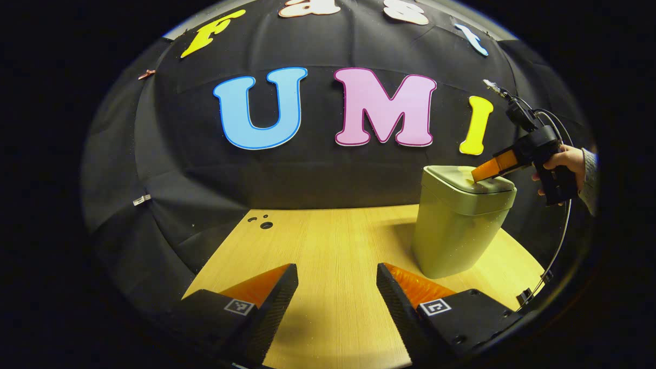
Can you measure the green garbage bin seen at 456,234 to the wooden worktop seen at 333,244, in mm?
Somewhere around 366 millimetres.
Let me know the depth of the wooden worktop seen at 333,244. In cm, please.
Approximately 51.8 centimetres.
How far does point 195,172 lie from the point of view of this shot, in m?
Roughly 0.588 metres.
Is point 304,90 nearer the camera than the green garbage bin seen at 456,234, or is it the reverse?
That's the green garbage bin seen at 456,234.
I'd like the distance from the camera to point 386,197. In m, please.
Depth: 0.670 metres.
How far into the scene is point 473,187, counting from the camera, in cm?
Close to 23.0 centimetres.
